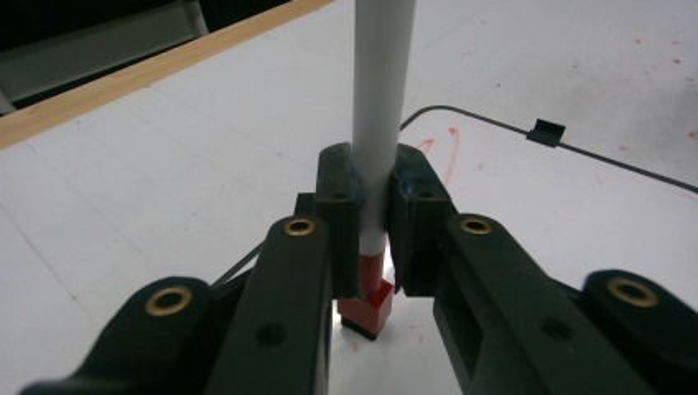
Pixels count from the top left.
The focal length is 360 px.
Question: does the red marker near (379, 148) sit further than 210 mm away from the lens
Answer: nope

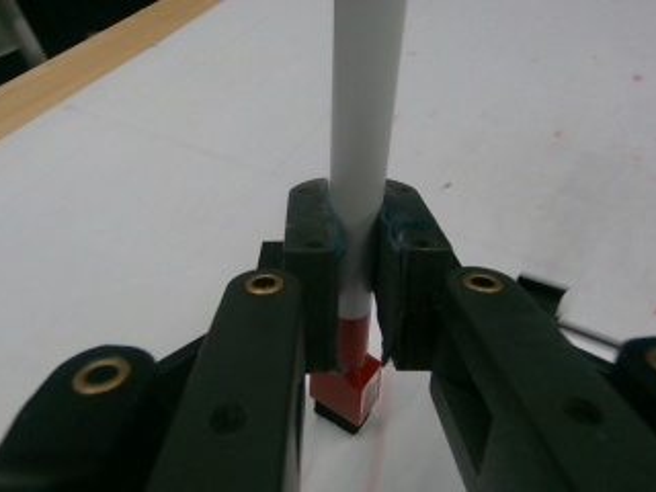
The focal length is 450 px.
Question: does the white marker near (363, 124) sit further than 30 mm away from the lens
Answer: yep

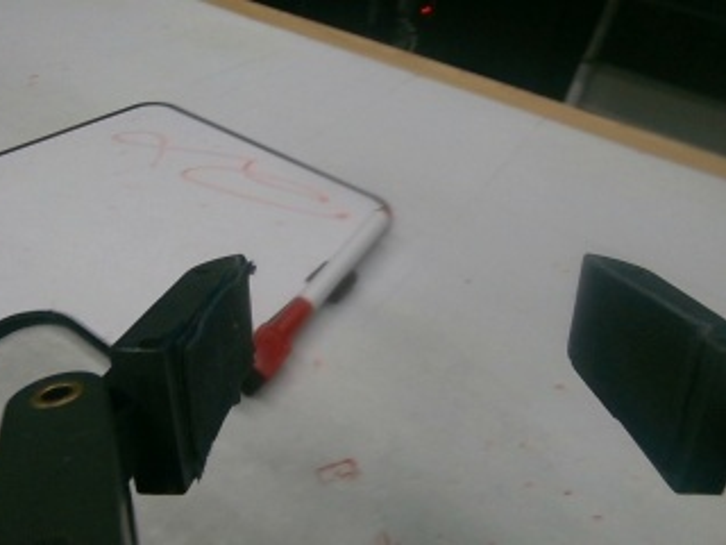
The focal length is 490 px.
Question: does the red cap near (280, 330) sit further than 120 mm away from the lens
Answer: yep

